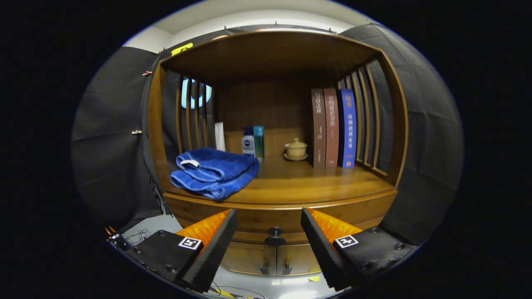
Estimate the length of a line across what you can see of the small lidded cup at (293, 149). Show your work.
Actual span ≈ 7.2 cm
Opposite edges: (284, 149), (306, 149)
Apparent span = 306 − 284 = 22 px
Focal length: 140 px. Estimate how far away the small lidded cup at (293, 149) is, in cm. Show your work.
Depth = focal length × actual span ÷ apparent span = 140 × 7.2 ÷ 22 = 45.8 cm
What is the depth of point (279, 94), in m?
0.494
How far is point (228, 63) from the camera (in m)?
0.291
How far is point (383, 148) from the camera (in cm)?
63.7
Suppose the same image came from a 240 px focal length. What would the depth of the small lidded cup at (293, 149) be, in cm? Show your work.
Depth = focal length × actual span ÷ apparent span = 240 × 7.2 ÷ 22 = 78.5 cm
